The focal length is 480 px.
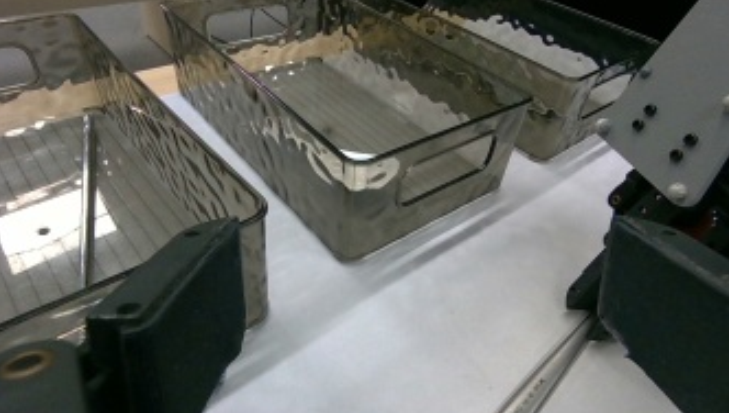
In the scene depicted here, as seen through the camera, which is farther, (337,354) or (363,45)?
(363,45)

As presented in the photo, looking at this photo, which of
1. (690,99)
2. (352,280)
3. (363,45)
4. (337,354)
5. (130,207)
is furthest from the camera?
(363,45)

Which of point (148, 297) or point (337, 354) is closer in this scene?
point (148, 297)

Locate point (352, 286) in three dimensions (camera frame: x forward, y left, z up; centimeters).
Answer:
(27.4, 0.7, -4.6)

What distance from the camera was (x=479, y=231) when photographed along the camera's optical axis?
32.0 cm

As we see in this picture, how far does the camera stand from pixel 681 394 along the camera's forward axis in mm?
72

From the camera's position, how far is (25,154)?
34.0cm

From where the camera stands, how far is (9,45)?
329 mm

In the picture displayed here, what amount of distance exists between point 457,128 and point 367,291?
4.19 inches

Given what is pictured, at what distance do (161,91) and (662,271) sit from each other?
1.443ft

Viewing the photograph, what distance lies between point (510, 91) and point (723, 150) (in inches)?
6.48

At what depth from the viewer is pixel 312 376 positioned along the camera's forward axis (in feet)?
0.75

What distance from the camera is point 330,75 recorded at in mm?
476

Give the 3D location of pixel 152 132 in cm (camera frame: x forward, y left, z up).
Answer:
(29.9, 13.1, 4.6)

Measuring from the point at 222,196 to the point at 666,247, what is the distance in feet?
0.68

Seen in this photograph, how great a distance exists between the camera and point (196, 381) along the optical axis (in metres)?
0.08

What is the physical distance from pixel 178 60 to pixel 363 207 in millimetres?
234

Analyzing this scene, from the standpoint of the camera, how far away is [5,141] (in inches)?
13.77

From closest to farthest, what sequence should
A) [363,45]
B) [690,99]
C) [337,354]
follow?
[690,99]
[337,354]
[363,45]

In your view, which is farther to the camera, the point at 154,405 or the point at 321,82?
the point at 321,82

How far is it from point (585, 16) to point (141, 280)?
509 mm

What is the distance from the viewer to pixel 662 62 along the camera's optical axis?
192 millimetres

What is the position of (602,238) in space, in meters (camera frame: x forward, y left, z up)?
(0.325, -0.167, -0.022)
